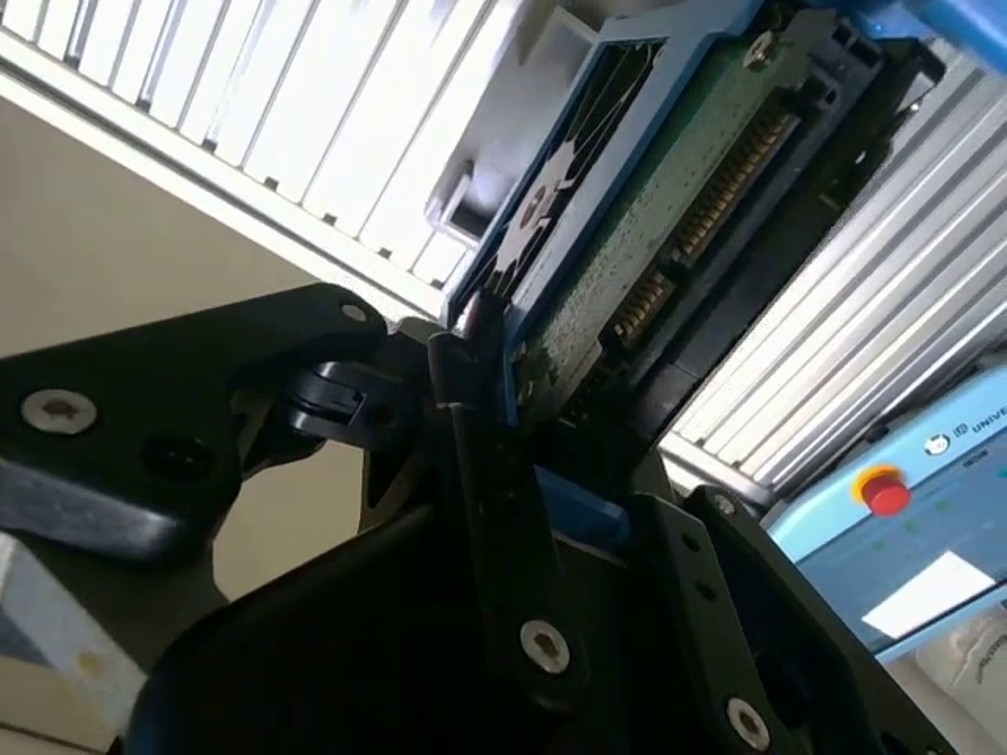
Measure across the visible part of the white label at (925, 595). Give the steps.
Actual span ≈ 9.5 cm
Edges: (873, 627), (974, 566)
Span in pixels = √((974 − 873)² + (627 − 566)²) = 118 px
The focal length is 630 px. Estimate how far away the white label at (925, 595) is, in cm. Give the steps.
Distance = focal length × actual span / span in pixels = 630 × 9.5 / 118 = 50.7 cm
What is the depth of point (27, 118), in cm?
36.9
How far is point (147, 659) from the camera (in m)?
0.058
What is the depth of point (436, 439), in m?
0.097
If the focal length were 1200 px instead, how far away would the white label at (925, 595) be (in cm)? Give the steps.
Distance = focal length × actual span / span in pixels = 1200 × 9.5 / 118 = 96.6 cm
